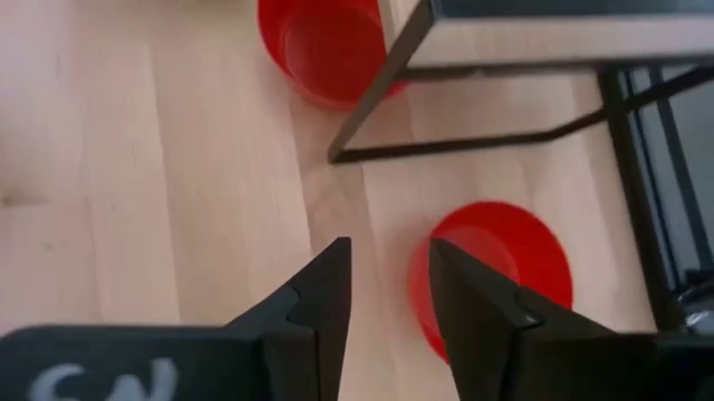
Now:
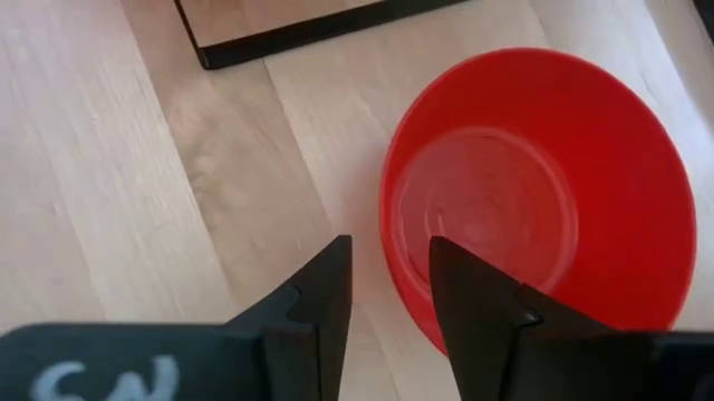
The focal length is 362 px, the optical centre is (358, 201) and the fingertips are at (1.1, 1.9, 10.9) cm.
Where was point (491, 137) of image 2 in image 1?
[480, 238]
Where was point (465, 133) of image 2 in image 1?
[468, 228]
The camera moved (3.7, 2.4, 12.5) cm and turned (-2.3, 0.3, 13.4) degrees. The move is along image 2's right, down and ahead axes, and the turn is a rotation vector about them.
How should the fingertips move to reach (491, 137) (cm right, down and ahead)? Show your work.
Same point in image 1: (480, 238)
Lens distortion: small
With the camera's turn undone = (480, 238) rotated by (2.3, -0.3, -13.4) degrees = (481, 195)
Parallax in y = 195 - 137 = 58 px
Pixels from centre = 195 - 201 = -6 px
Depth = (focal length * move down - pixels from centre * move ahead) / parallax = (362 * 2.4 - (-6) * 12.5) / 58 = (868.8 - (-75)) / 58 = 943.8 / 58 = 16.3 cm
Right of the camera = (x - centre x) * depth / focal length = (491 - 358) * 16.3 / 362 = 6.0 cm
Down from the camera = (y - centre y) * depth / focal length = (137 - 201) * 16.3 / 362 = -2.9 cm
From the fingertips = (right, down, depth) - fingertips = (6.0, -2.9, 16.3) - (1.1, 1.9, 10.9) = (4.9, -4.8, 5.4) cm
Between the fingers? no
